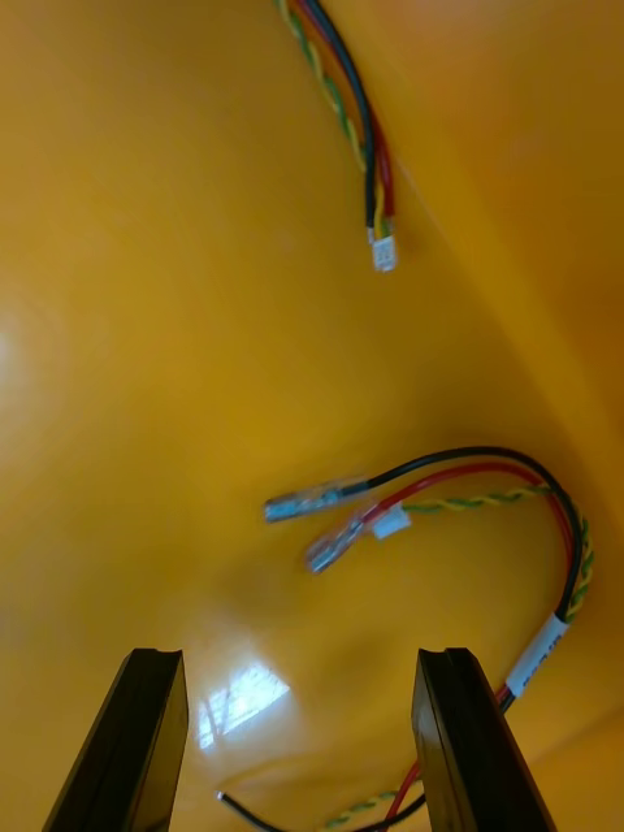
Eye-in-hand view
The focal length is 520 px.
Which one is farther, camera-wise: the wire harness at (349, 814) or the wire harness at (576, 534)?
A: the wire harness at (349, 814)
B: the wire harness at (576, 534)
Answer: A
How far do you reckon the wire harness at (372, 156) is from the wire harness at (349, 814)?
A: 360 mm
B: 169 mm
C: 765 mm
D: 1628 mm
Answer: B
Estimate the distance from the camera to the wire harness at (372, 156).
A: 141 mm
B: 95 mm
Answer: B
